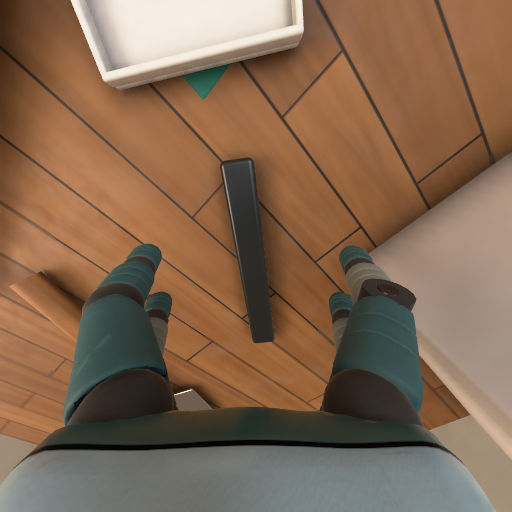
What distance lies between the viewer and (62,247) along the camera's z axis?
7.67 inches

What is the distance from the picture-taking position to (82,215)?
18.1cm

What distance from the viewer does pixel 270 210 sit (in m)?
0.182

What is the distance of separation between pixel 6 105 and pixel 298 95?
23.3 cm

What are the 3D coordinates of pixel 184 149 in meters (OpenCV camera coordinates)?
(-0.063, -0.094, 0.159)

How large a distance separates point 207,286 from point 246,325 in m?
0.079

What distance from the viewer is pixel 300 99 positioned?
146 mm

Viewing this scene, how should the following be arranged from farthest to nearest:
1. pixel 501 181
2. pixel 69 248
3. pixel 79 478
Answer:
1. pixel 69 248
2. pixel 501 181
3. pixel 79 478

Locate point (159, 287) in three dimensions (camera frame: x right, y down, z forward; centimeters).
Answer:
(-11.6, 3.8, 21.8)

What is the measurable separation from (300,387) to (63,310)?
35.1cm

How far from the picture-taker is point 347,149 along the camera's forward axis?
0.161m

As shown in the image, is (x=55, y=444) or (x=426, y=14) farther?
(x=426, y=14)

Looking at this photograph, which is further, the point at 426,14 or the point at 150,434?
the point at 426,14

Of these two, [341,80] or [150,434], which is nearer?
[150,434]

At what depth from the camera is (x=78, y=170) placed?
16.4 centimetres

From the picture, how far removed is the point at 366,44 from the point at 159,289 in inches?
11.50

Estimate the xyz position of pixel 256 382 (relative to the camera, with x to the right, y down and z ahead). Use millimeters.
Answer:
(1, 209, 299)

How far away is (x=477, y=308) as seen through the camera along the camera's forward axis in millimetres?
109

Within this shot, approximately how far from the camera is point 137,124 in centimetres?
15.1

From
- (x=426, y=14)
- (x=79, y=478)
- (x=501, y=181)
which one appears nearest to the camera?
(x=79, y=478)

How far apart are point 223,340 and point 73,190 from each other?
0.781ft

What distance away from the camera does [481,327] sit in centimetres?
10.2

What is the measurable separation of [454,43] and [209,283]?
290mm
